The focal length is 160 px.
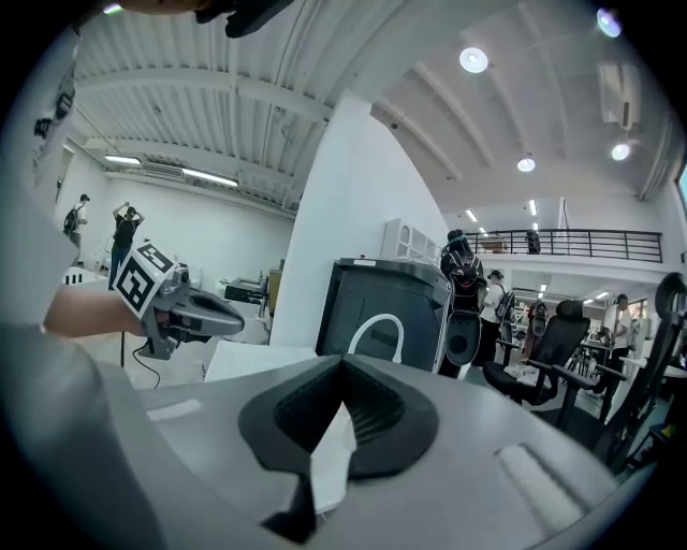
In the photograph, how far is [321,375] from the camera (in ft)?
0.269

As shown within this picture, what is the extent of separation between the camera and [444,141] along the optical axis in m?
3.319

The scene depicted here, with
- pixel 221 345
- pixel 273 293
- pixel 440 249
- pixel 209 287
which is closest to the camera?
pixel 221 345

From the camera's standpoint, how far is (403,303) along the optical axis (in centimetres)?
58.9

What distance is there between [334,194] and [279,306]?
25.87 inches

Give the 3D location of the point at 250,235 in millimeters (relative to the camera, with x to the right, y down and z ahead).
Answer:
(-2053, -830, 3215)

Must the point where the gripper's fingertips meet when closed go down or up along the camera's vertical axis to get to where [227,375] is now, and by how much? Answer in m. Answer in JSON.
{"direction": "down", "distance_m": 0.262}

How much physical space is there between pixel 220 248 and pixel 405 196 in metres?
3.650

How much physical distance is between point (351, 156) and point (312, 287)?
0.814 metres

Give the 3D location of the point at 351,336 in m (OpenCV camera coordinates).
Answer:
(0.033, 0.290, 0.714)

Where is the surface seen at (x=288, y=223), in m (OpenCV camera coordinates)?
(-1.310, -1.160, 3.580)

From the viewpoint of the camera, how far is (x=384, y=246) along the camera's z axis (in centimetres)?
200.6

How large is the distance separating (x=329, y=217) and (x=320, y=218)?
0.049 meters

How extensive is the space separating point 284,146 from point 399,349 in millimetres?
2442

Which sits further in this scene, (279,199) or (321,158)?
(279,199)

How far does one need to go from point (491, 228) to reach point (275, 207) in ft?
20.460

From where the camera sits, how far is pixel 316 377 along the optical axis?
7.7cm

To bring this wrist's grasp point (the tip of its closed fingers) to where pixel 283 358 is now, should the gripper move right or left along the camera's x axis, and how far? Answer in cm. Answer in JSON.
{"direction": "left", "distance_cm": 24.6}

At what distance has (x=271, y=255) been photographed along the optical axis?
343.9cm

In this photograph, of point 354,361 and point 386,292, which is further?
point 386,292

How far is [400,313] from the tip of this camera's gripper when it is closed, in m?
0.538

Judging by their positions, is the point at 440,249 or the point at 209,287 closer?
the point at 440,249

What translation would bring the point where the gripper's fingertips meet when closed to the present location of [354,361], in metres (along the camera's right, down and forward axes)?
(0.014, 0.003, -0.011)

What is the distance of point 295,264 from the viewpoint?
77.2cm

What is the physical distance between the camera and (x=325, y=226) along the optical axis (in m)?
0.834

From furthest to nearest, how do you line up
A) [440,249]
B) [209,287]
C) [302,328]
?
[209,287] > [440,249] > [302,328]

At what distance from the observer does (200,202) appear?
2.648 metres
